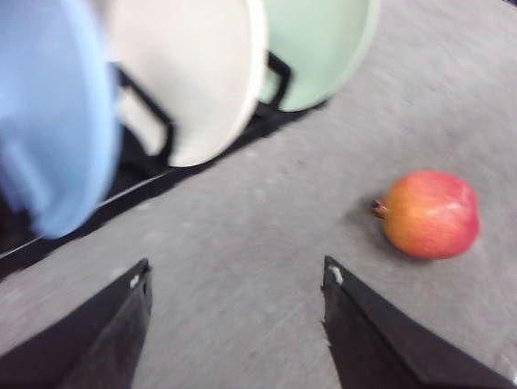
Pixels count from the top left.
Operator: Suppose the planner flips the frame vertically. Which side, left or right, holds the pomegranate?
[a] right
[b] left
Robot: [a]
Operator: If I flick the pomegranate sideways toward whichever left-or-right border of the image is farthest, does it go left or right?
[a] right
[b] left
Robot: [b]
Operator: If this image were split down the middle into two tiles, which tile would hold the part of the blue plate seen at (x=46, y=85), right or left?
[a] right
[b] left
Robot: [b]
